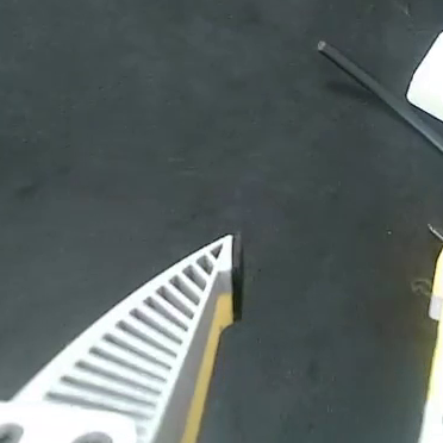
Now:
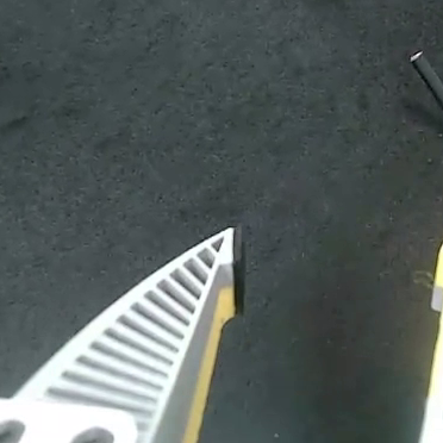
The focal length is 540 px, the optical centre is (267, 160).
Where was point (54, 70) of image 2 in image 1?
[48, 141]
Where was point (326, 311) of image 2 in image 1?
[305, 268]
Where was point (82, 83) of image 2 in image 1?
[72, 145]
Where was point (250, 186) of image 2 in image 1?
[222, 187]
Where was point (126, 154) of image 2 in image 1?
[120, 189]
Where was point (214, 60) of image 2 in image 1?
[170, 96]
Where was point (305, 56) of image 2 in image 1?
[241, 71]
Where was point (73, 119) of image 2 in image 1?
[72, 174]
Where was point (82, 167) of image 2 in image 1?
[89, 209]
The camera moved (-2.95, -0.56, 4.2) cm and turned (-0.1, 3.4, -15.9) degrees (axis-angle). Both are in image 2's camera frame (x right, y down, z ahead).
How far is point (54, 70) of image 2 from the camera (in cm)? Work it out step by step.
Match in image 1: (48, 141)
Lens distortion: small
Without the rotation = (48, 141) rotated by (0.1, -3.4, 15.9) degrees = (24, 74)
Shift in x = 24 - 54 = -30 px
Pixels from centre = 24 - 267 = -243 px
Depth = (focal length · move right - pixels from centre · move ahead) / shift = (540 · (-2.95) - (-243) · 4.2) / (-30) = (-1593 - (-1020.6)) / (-30) = -572.4 / (-30) = 19.1 cm
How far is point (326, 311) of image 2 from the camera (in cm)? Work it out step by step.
Match in image 1: (305, 268)
Lens distortion: small
Without the rotation = (305, 268) rotated by (0.1, -3.4, 15.9) degrees = (242, 269)
Shift in x = 242 - 326 = -84 px
Pixels from centre = 242 - 267 = -25 px
Depth = (focal length · move right - pixels from centre · move ahead) / shift = (540 · (-2.95) - (-25) · 4.2) / (-84) = (-1593 - (-105)) / (-84) = -1488 / (-84) = 17.7 cm
